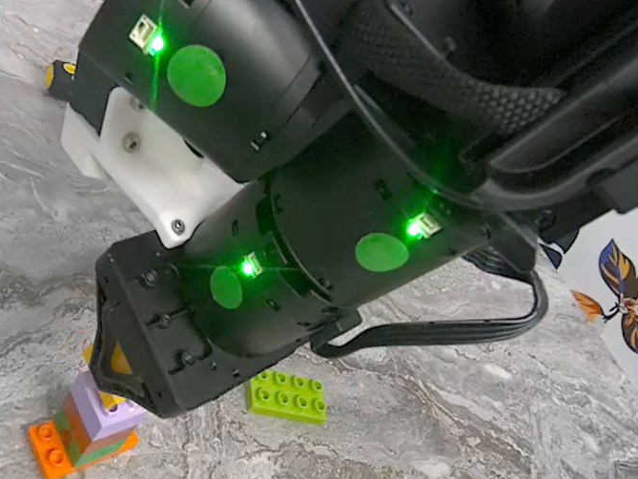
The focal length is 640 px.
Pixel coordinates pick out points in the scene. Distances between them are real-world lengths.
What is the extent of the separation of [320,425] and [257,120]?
13.42 inches

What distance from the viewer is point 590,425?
67.4 cm

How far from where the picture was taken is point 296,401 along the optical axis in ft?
1.535

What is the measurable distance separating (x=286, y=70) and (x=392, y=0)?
0.028 m

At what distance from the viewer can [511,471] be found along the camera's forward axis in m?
0.570

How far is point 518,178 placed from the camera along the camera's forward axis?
0.180 meters

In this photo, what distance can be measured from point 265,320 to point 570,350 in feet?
1.893

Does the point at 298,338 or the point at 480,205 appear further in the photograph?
the point at 298,338

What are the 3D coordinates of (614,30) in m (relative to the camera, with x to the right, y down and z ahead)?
(0.065, -0.043, 0.171)

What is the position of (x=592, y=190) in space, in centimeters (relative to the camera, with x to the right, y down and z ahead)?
(6.8, -1.0, 18.7)

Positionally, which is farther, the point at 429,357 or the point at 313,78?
the point at 429,357

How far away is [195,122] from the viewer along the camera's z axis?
0.589 feet

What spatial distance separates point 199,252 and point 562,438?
0.506m

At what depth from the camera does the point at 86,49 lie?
0.171 meters

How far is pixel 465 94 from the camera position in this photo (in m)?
0.171

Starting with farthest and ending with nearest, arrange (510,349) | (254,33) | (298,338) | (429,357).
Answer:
(510,349)
(429,357)
(298,338)
(254,33)

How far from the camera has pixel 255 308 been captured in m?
0.237

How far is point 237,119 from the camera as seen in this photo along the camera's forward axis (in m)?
0.178

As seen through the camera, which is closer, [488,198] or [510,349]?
[488,198]

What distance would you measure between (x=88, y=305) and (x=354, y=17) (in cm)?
32.1

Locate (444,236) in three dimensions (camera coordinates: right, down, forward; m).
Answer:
(0.034, 0.000, 0.198)

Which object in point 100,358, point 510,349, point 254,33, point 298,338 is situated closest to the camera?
point 254,33

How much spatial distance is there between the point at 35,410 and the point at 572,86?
1.065 ft
